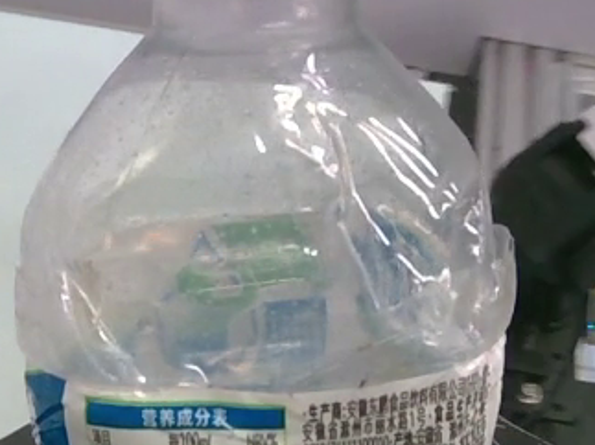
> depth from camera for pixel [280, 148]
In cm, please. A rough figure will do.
Seen from the camera, pixel [280, 148] lies at a depth of 9 cm.
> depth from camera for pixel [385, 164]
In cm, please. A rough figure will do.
Seen from the camera, pixel [385, 164] lies at a depth of 9 cm.
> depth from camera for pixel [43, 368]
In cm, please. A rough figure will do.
Seen from the camera, pixel [43, 368] lies at a depth of 8 cm.
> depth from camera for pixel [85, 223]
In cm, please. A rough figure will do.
Seen from the camera, pixel [85, 223] lies at a depth of 9 cm.
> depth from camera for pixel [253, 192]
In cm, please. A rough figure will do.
Seen from the camera, pixel [253, 192] lies at a depth of 9 cm.
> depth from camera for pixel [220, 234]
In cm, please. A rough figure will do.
Seen from the camera, pixel [220, 234] lies at a depth of 8 cm.
